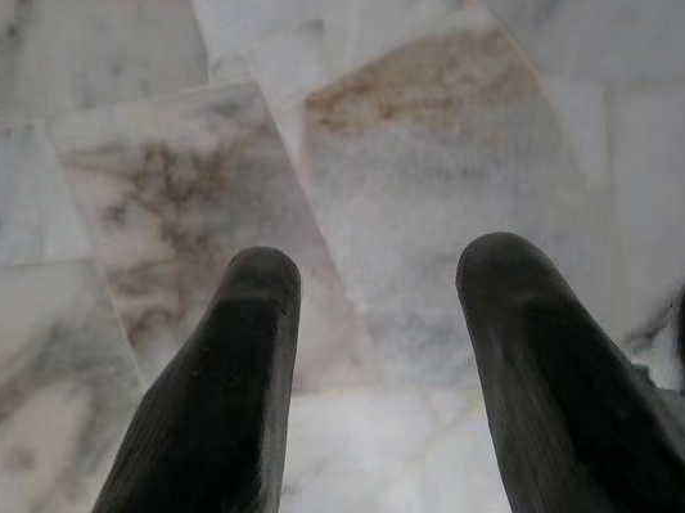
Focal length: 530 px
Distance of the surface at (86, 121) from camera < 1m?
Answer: yes
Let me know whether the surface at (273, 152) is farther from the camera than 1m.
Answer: no
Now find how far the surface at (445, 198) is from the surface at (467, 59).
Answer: 0.165m
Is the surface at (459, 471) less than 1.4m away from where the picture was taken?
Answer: yes
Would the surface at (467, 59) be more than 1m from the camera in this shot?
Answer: no
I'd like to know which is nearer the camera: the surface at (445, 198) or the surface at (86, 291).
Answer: the surface at (445, 198)
